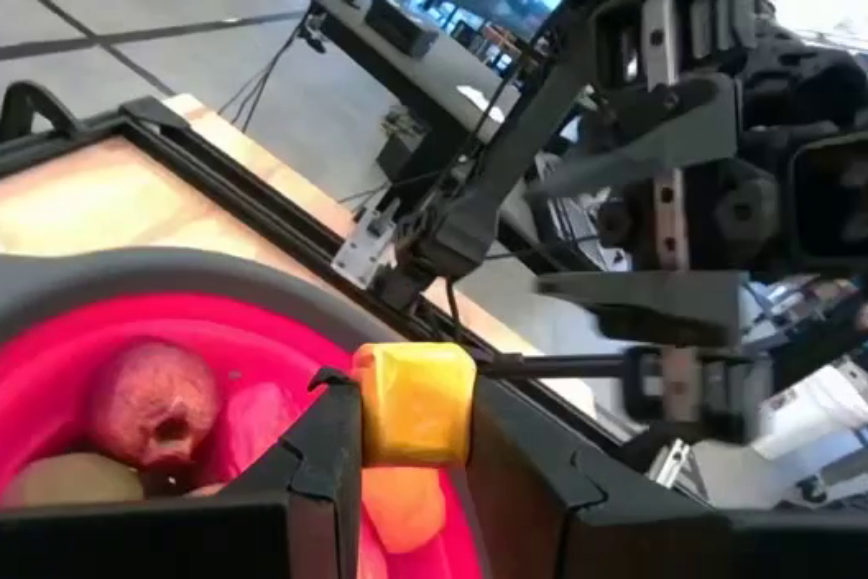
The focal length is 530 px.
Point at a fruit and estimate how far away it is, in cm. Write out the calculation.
Position in the image: (153, 397)
Opposite edges: (125, 462), (182, 348)
Size in pixels = sqrt((182 - 125)^2 + (462 - 348)^2) = 127 px
Physical size: about 3.9 cm
Distance from the camera = focal length * physical size / size in pixels = 530 * 3.9 / 127 = 16.3 cm
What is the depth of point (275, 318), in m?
0.226
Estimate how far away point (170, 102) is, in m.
0.686
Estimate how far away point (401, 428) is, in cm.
9.1
